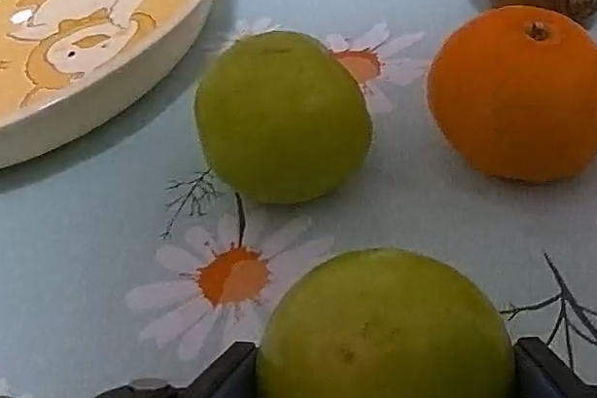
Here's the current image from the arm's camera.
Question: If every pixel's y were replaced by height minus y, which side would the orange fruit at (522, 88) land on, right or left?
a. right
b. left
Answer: a.

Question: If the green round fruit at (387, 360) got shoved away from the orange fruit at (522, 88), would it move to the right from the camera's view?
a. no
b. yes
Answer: a.

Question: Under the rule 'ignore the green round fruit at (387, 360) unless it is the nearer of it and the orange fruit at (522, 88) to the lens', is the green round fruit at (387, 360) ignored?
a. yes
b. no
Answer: b.

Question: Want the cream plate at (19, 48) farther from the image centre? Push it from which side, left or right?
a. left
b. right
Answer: b.

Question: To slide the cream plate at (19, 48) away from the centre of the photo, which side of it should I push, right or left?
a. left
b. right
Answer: b.

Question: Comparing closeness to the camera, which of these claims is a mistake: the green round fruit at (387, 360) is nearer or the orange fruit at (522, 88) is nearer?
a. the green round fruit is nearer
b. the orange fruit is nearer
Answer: b.

